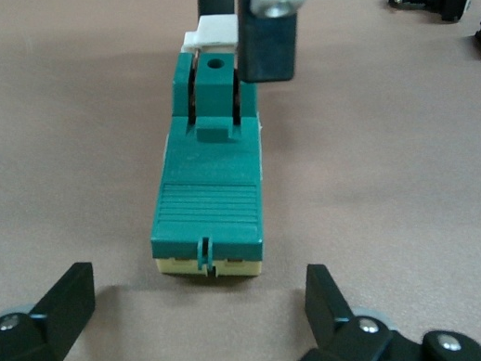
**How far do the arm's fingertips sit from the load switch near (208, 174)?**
53 mm

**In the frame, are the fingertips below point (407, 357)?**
no

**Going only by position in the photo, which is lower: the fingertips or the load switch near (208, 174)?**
the fingertips

